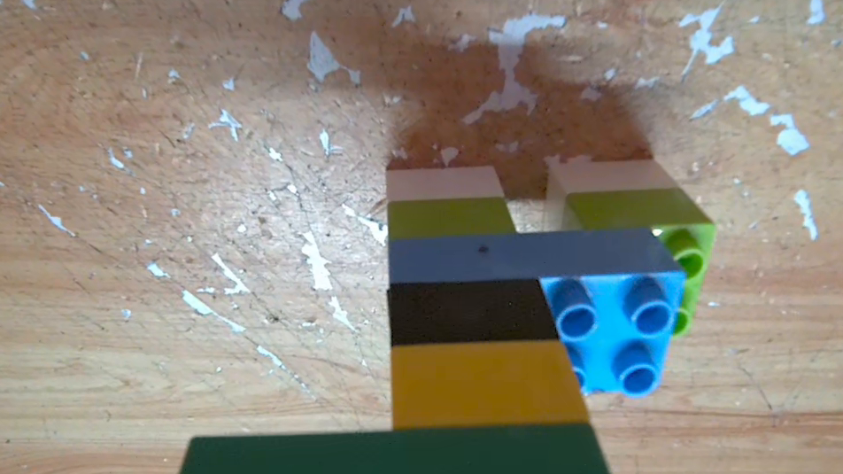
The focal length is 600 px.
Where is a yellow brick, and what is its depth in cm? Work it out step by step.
Pixel: (459, 385)
Edge pixels: (392, 387), (576, 381)
Apparent span = √((576 - 392)² + (387 - 381)²) = 184 px
Real span ≈ 3.0 cm
Distance from the camera = focal length · real span / apparent span = 600 · 3.0 / 184 = 9.8 cm
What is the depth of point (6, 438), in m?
0.225
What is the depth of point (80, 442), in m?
0.227
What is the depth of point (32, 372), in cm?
21.0
